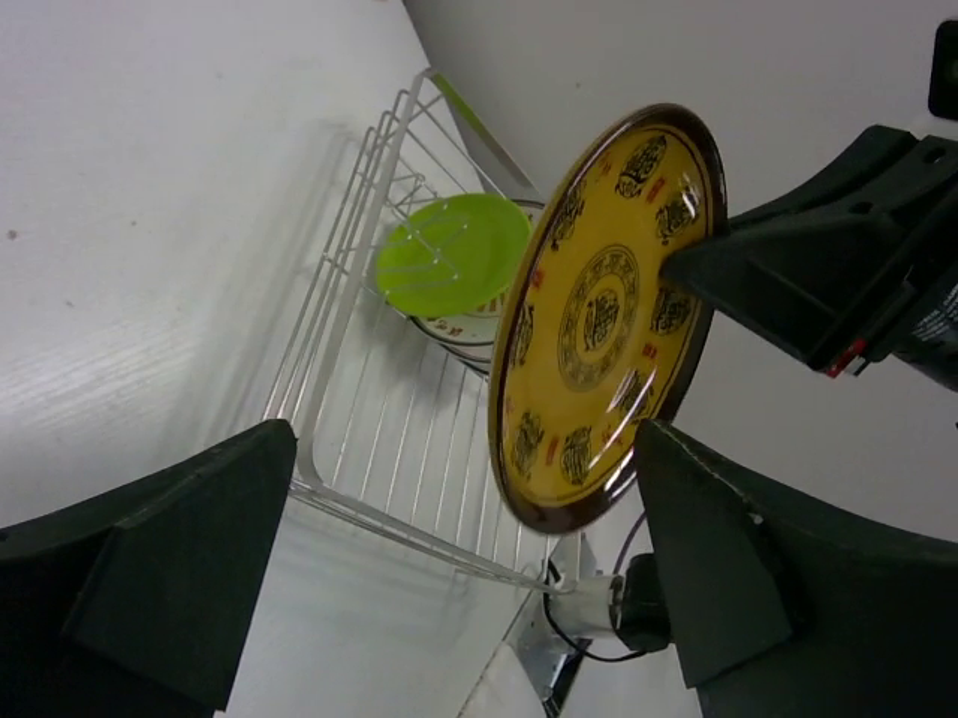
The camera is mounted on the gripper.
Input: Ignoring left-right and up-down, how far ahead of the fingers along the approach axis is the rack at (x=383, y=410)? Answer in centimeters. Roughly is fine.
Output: 22 centimeters
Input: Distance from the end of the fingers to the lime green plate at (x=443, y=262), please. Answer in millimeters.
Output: 386 millimeters
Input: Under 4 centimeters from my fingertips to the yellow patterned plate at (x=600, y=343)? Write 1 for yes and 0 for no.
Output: 0
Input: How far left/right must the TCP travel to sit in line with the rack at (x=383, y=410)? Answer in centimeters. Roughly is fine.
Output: 8 centimeters to the left
